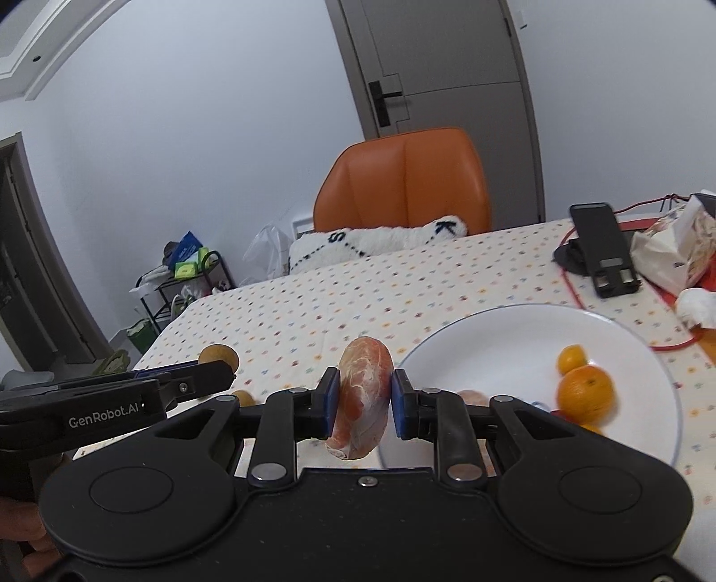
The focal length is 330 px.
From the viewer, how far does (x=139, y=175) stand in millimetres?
1626

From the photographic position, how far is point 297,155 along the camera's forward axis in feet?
5.195

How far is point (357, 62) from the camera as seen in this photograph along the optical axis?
1317 mm

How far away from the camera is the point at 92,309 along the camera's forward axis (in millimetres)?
2152

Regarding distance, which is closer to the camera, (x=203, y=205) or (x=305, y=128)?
(x=305, y=128)

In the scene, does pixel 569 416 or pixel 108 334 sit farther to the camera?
pixel 108 334

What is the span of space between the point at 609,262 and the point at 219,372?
382 millimetres

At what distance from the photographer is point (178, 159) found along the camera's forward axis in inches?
62.40

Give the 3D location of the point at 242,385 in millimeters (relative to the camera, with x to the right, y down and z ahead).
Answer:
(-135, 95, 331)

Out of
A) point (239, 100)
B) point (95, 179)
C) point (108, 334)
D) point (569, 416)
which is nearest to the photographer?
point (569, 416)

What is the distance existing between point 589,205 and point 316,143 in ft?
4.885

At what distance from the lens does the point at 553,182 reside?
141.7 centimetres

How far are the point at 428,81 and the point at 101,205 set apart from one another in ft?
7.277

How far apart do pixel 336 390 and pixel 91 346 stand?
3.038 metres

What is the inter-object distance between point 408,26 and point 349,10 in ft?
0.973

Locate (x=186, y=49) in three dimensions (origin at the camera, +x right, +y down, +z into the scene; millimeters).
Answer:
(-1000, -1362, 1253)

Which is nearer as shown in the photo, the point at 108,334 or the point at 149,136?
the point at 149,136

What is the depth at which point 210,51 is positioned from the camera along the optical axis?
1276mm

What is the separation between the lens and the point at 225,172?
5.350 ft

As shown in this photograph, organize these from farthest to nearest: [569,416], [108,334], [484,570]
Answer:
1. [108,334]
2. [569,416]
3. [484,570]

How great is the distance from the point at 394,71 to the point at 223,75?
88.6 cm

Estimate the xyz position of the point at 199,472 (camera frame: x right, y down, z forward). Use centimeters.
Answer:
(-3.2, 3.4, 5.1)

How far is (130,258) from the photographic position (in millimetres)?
1919
